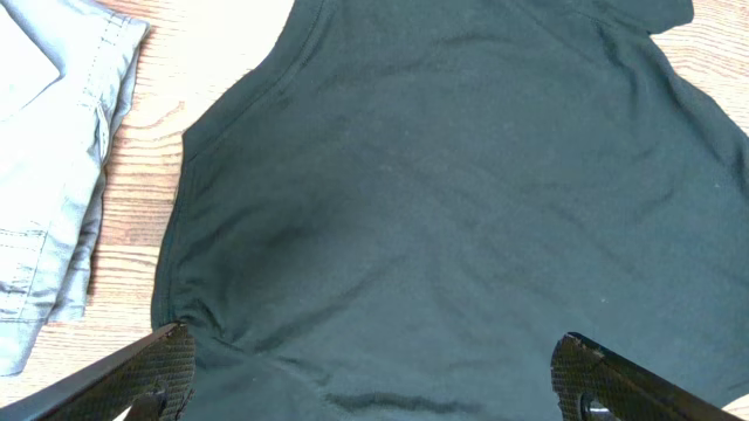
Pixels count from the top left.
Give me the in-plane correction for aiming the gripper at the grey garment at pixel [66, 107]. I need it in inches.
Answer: 7.8 inches to the left / 1.1 inches up.
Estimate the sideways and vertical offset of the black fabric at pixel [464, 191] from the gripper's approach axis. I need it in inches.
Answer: 3.2 inches to the right / 2.5 inches down.
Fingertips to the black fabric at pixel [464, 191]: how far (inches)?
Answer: 10.6 inches.
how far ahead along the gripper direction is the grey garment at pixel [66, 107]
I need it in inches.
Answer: 6.8 inches.
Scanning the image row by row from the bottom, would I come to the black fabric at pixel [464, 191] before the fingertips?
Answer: No.
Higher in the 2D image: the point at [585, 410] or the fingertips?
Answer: The fingertips.
